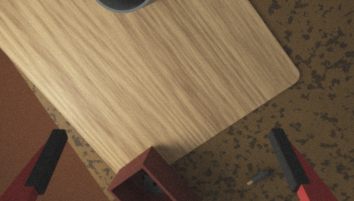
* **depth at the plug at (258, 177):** 15.6 in
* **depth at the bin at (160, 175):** 15.1 in
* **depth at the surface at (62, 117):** 16.8 in
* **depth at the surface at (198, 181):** 16.8 in
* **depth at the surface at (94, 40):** 14.8 in
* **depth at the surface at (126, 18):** 14.1 in
